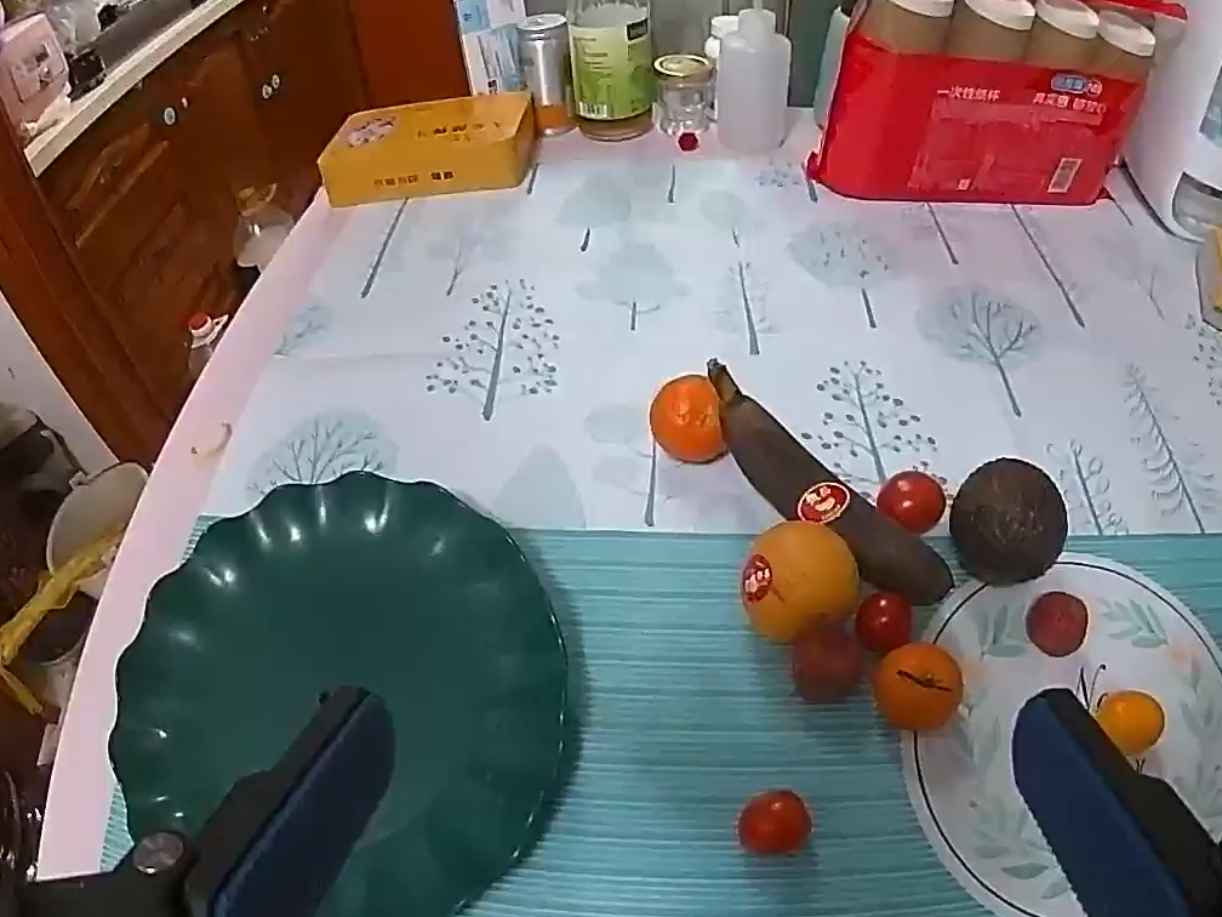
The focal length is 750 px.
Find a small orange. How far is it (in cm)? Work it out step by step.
Location: (683, 415)
Opposite edges: (678, 376), (691, 462)
Apparent span = sqrt((691 - 678)^2 + (462 - 376)^2) = 87 px
Real span ≈ 4.6 cm
Distance = focal length * real span / apparent span = 750 * 4.6 / 87 = 39.7 cm
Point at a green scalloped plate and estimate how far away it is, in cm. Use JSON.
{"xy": [359, 580], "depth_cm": 34.8}
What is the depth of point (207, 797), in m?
0.27
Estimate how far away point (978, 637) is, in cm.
34.5
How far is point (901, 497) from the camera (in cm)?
36.6
